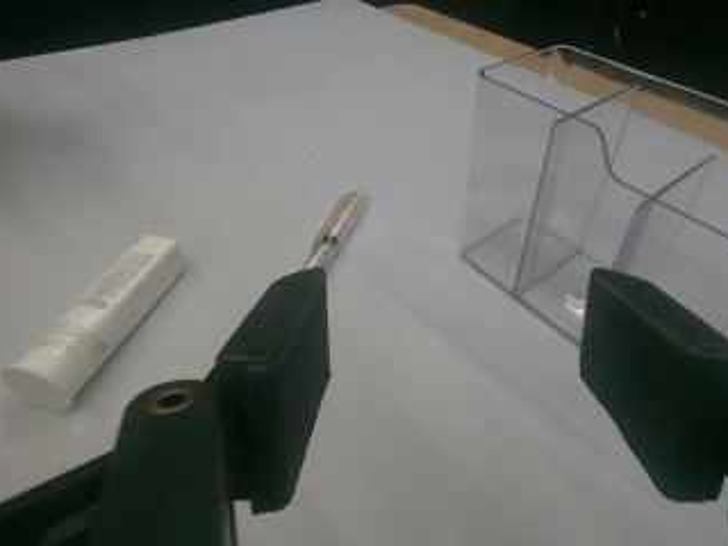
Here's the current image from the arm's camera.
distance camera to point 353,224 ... 29.1 centimeters.
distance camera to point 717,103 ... 17.9 centimeters.
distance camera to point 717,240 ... 14.6 centimeters.
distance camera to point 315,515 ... 17.4 centimeters.
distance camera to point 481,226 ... 24.4 centimeters.
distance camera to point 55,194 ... 32.2 centimeters.
